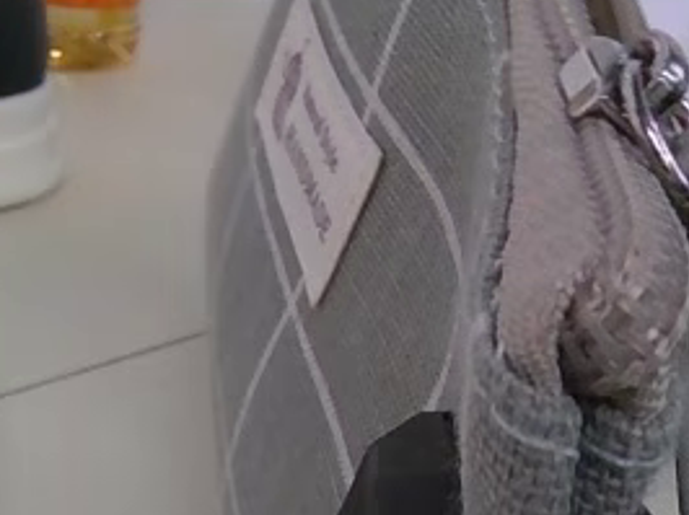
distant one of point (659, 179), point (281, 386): Point (281, 386).
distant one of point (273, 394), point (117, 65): Point (117, 65).
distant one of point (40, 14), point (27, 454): Point (40, 14).
